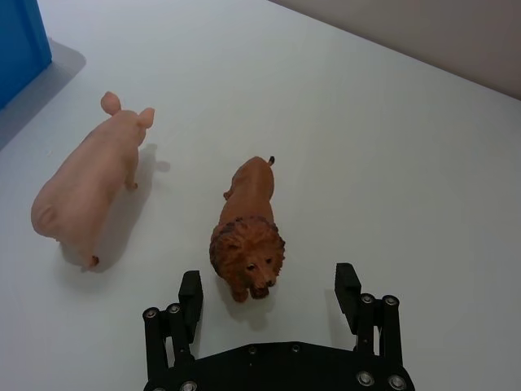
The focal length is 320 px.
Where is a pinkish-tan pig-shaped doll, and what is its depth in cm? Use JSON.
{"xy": [71, 205], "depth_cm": 13.7}
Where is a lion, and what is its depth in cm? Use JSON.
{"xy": [247, 246], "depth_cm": 14.0}
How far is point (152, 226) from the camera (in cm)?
19.0
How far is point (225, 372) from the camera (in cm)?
10.3
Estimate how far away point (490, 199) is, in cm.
27.3
